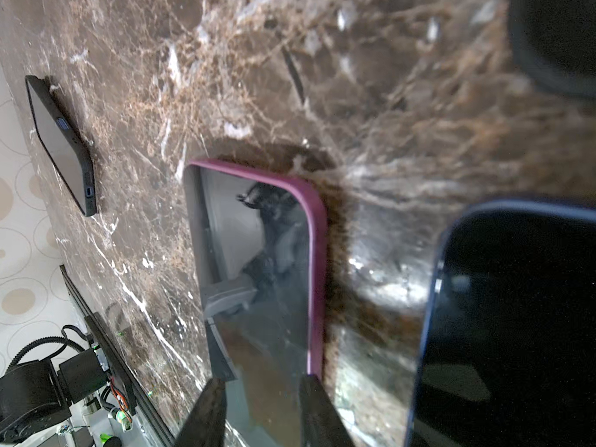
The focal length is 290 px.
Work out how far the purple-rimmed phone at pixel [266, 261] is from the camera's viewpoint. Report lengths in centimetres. 10.3 centimetres
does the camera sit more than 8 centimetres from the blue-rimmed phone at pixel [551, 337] nope
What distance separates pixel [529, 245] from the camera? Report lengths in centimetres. 5.5 centimetres
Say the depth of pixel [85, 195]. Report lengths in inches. 10.0 inches
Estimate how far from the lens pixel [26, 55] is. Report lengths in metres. 0.301 metres
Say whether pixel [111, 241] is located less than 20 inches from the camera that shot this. yep
